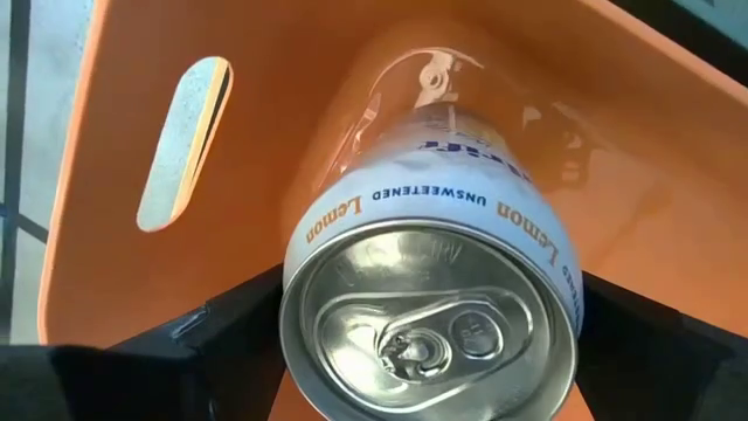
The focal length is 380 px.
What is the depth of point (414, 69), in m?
0.17
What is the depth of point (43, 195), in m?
1.41
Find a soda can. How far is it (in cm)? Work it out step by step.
Position in the image: (433, 308)
Endpoints: (284, 261), (576, 261)
Span in pixels = 576 - 284 = 292 px
Physical span: about 6.3 cm
Distance = focal length * physical span / span in pixels = 380 * 6.3 / 292 = 8.2 cm
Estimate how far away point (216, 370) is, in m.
0.06
